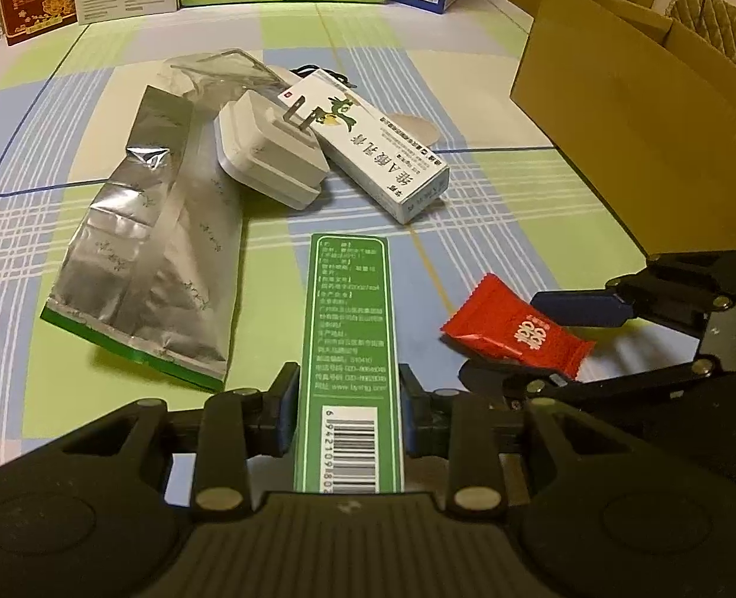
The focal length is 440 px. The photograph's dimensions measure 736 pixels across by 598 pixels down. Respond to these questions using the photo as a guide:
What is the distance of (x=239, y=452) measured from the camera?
76mm

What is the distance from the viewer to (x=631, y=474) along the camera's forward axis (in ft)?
0.202

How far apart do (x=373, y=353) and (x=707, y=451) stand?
0.105 metres

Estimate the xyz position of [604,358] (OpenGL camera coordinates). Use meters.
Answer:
(0.133, -0.035, -0.221)

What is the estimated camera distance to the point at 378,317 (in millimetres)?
142

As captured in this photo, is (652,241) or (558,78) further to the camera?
(558,78)

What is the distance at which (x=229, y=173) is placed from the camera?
0.213 meters

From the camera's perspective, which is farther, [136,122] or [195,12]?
[195,12]

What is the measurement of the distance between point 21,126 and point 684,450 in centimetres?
44.9

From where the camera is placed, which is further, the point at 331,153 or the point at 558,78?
the point at 558,78

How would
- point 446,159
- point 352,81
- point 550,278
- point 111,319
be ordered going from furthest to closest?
point 352,81 > point 446,159 > point 550,278 > point 111,319

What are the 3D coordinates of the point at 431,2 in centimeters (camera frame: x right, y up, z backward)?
(8.8, 38.9, -48.3)

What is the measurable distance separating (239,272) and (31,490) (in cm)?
17.7

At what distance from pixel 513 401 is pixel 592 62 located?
264 millimetres

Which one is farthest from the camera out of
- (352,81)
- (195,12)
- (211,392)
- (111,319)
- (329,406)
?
(195,12)

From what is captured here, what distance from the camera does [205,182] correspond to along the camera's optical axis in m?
0.196

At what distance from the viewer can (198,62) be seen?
0.877 feet

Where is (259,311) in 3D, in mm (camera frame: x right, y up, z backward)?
(-52, -6, -210)

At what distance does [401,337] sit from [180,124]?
157 mm

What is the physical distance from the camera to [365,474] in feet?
0.364

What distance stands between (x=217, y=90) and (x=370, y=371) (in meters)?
0.230

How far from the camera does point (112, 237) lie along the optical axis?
0.158m

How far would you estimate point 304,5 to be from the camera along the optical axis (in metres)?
0.450
